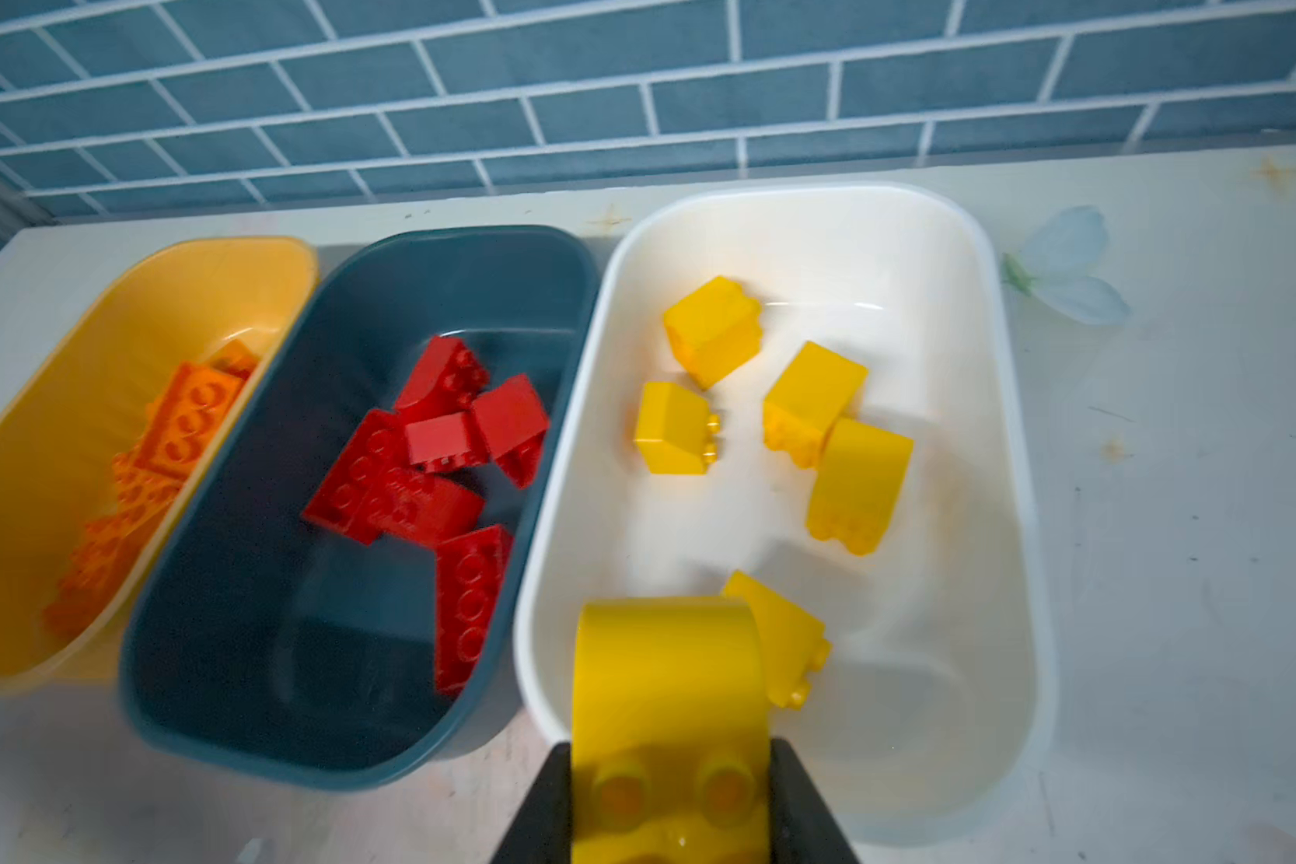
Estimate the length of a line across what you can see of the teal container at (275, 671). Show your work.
Physical span ≈ 25.1 cm
Edges: (300, 784), (404, 234)
Span in the image = √((404 - 300)² + (784 - 234)²) = 560 px
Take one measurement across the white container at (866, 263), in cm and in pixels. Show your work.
Physical span ≈ 16.7 cm
Edges: (563, 428), (1039, 554)
Span in the image = √((1039 - 563)² + (554 - 428)²) = 492 px
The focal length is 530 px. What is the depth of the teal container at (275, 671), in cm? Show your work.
Distance from the camera = focal length · physical span / span in the image = 530 · 25.1 / 560 = 23.8 cm
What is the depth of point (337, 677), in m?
0.252
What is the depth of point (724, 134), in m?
0.381
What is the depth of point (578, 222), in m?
0.378
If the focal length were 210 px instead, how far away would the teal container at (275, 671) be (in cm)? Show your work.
Distance from the camera = focal length · physical span / span in the image = 210 · 25.1 / 560 = 9.4 cm
